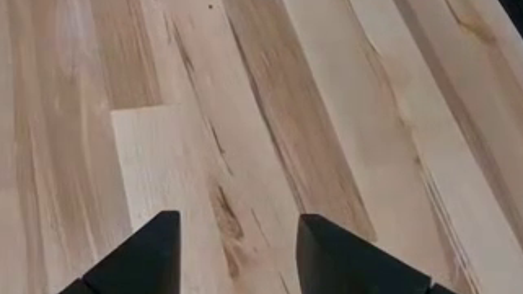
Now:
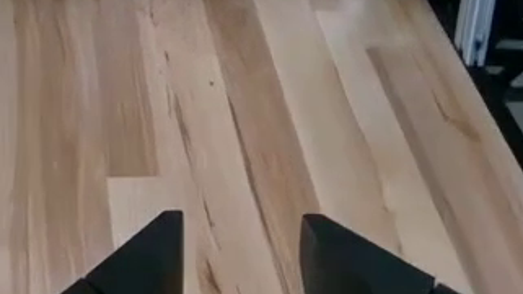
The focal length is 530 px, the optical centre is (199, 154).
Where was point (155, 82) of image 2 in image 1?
[151, 10]
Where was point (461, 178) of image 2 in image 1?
[479, 84]
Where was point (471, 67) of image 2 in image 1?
out of view
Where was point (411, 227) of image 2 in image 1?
[428, 138]
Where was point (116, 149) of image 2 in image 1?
[116, 81]
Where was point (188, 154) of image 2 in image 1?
[191, 80]
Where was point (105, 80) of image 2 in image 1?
[98, 12]
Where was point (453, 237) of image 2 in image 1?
[473, 144]
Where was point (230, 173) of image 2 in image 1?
[236, 97]
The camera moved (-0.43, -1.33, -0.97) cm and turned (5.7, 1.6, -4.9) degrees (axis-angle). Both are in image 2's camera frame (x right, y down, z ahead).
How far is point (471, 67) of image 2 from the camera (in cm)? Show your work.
In image 1: out of view, so can't triangulate
Estimated depth ≈ 46.2 cm
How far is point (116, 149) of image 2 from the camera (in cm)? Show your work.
In image 1: (116, 81)
Lens distortion: small
Without the rotation = (116, 81) rotated by (-5.7, -1.6, 4.9) degrees = (106, 127)
Parallax in y = 127 − 149 = -22 px
Pixels from centre = 127 − 154 = -27 px
Depth = (focal length × move down − pixels from centre × move ahead) / parallax = (530 × (-1.33) − (-27) × (-0.97)) / (-22) = (-704.9 − 26.19) / (-22) = -731.09 / (-22) = 33.2 cm
